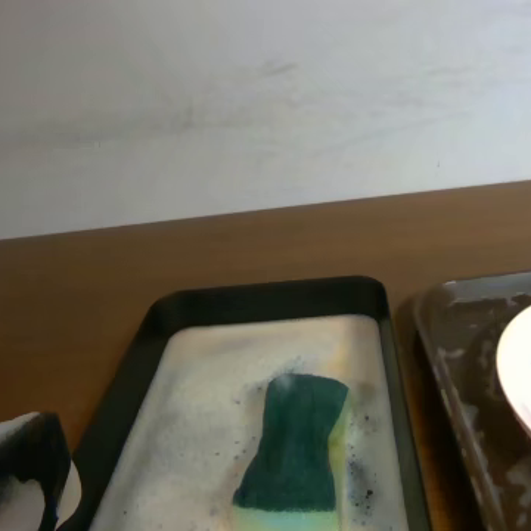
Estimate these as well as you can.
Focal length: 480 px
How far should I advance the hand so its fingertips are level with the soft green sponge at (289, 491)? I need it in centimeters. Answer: approx. 9.1 centimeters
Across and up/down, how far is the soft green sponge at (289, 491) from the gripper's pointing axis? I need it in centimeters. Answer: 0.7 centimeters to the left; 13.0 centimeters down
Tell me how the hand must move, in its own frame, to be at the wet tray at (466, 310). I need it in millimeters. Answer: 132 millimeters to the right; 131 millimeters down; 264 millimeters forward
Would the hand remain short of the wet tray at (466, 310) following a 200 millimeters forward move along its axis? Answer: yes
